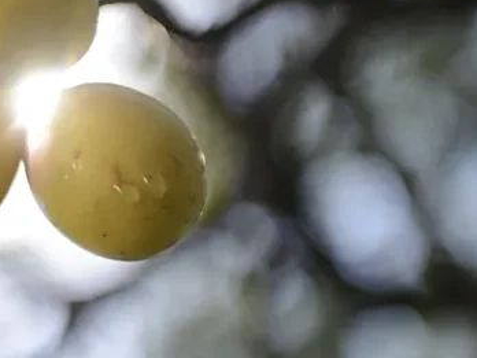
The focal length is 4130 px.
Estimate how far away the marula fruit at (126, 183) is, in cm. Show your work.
Edges: (26, 172), (205, 172)
True size ~ 2.9 cm
Size in pixels = 205 - 26 = 179 px
Distance = focal length * true size / size in pixels = 4130 * 2.9 / 179 = 66.9 cm
